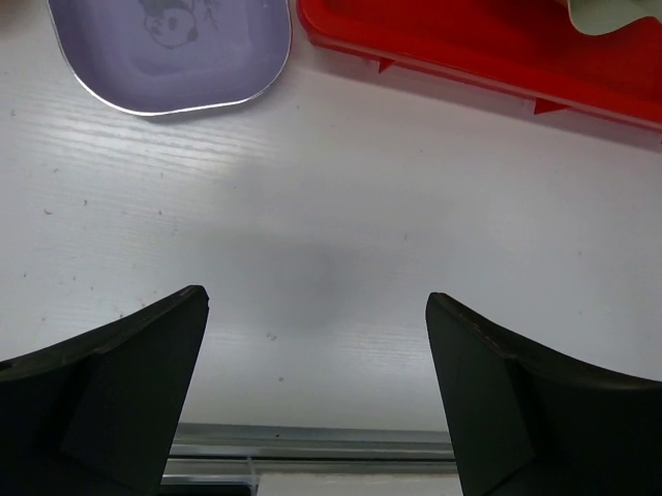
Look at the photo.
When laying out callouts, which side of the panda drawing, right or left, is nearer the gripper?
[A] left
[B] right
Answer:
[B] right
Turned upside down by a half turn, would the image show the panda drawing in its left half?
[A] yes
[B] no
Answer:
[B] no
